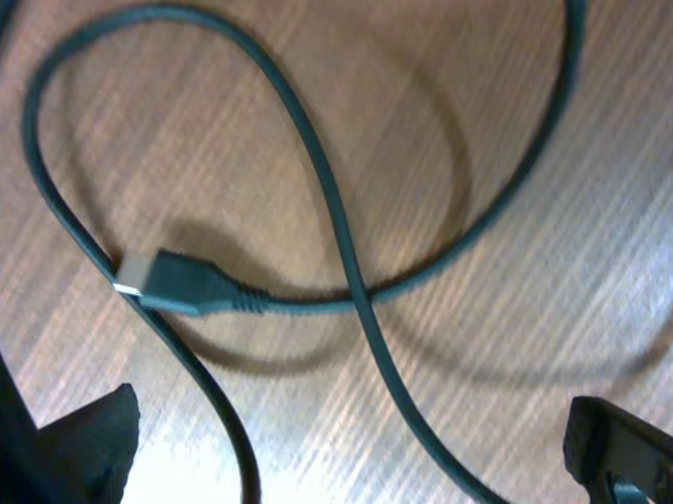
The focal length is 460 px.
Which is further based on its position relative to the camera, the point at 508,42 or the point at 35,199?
the point at 35,199

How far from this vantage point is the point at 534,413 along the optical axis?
0.524 feet

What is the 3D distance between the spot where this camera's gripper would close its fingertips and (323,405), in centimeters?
7.8

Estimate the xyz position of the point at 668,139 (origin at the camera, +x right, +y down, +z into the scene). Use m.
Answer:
(0.118, -0.040, 0.155)

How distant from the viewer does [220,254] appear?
0.572 ft

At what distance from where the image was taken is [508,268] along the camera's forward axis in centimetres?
16.1

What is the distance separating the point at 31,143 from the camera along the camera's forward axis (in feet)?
0.60

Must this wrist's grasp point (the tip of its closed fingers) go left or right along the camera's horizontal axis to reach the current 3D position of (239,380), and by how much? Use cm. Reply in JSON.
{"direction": "left", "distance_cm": 4.1}

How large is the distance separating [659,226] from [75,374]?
0.23m

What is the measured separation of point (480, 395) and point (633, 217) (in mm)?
84

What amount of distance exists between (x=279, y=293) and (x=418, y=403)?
0.07 meters

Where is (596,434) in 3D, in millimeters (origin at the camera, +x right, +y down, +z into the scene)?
(50, 35, 84)

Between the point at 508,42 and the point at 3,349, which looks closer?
the point at 508,42

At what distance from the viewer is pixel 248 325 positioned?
0.567 feet

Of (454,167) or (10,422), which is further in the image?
(454,167)

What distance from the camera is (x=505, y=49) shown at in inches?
6.39

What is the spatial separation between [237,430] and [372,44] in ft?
0.50

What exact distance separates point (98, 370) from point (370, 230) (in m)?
0.12

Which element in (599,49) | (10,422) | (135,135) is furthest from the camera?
(135,135)

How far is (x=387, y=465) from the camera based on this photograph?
0.17 metres

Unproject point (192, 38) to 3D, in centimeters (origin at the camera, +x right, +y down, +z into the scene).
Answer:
(-5.5, -8.2, 17.7)

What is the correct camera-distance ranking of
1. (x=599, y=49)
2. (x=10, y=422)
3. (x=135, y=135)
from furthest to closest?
(x=135, y=135), (x=599, y=49), (x=10, y=422)

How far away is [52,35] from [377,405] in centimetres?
19.2

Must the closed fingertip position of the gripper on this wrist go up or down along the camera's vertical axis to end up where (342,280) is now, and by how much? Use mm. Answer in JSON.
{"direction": "up", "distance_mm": 24}

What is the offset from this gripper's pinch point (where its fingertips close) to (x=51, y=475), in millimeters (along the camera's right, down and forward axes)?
(-47, -1, -25)

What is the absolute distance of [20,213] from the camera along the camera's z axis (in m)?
0.18

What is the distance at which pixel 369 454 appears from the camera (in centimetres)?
16.7
